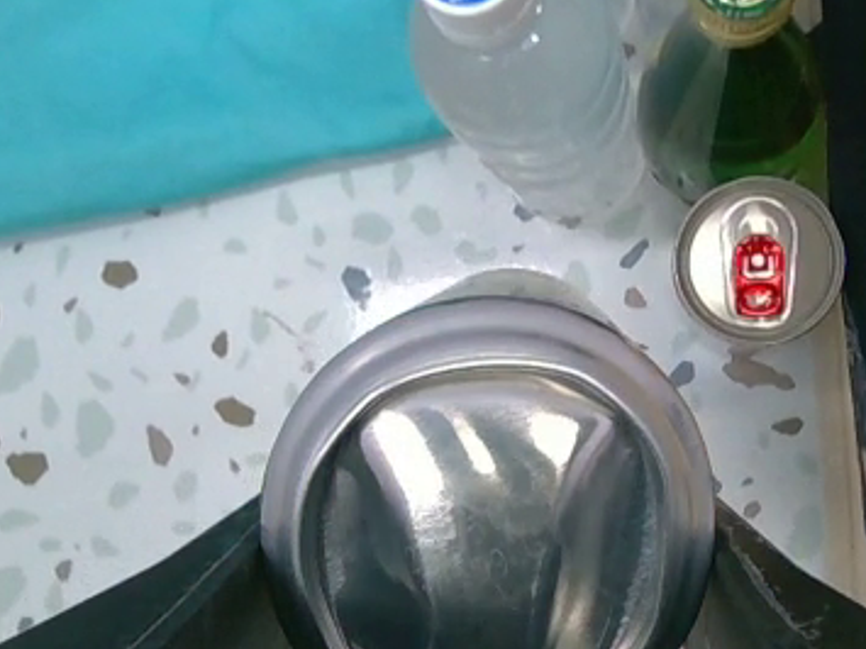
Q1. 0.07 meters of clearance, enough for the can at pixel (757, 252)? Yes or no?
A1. Yes.

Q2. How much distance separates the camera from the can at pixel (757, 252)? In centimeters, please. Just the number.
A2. 28.8

